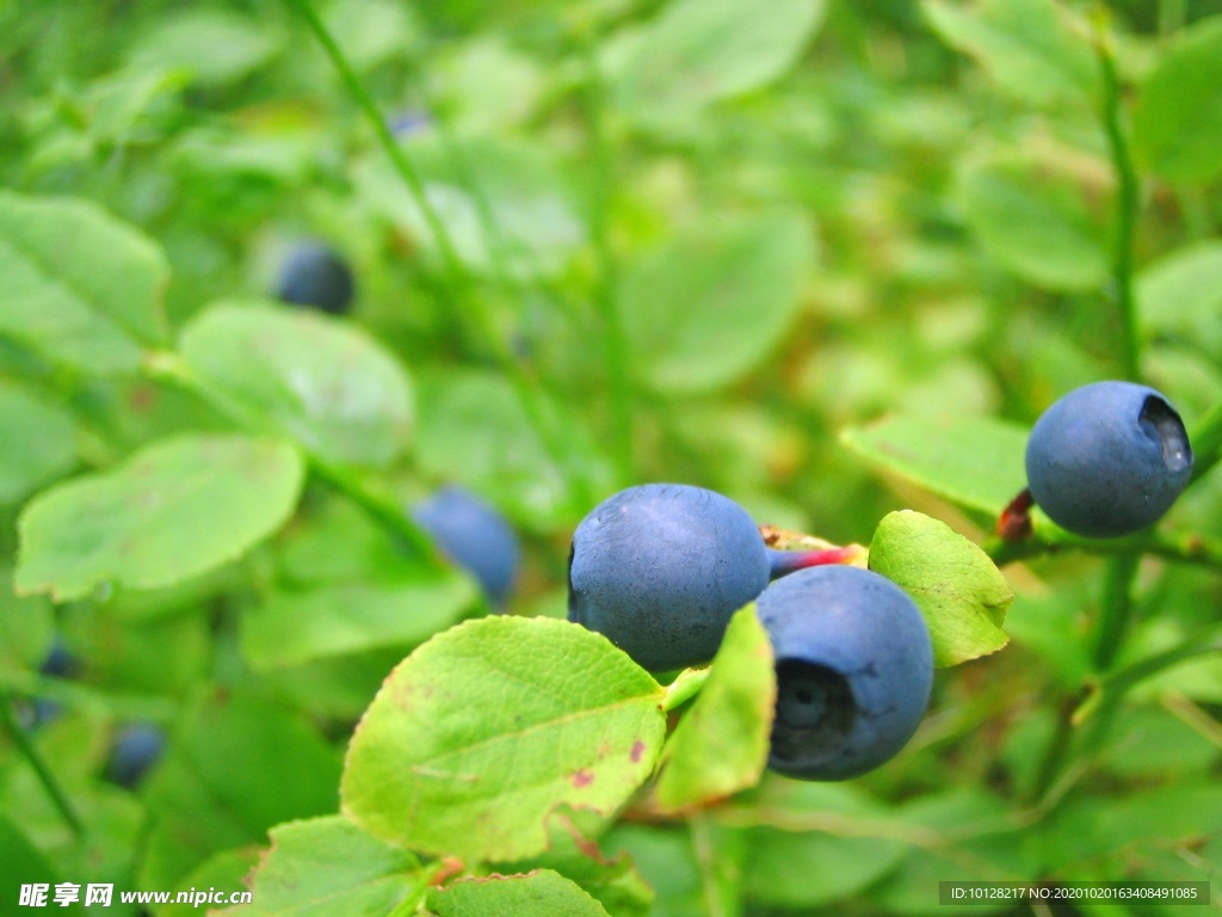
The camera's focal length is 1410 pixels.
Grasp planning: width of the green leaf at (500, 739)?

0.9 centimeters.

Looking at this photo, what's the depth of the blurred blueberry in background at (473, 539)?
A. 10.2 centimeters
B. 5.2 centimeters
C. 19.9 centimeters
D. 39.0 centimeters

A

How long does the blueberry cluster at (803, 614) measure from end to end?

1.5 centimeters.

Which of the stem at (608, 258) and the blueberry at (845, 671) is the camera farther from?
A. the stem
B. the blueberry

A

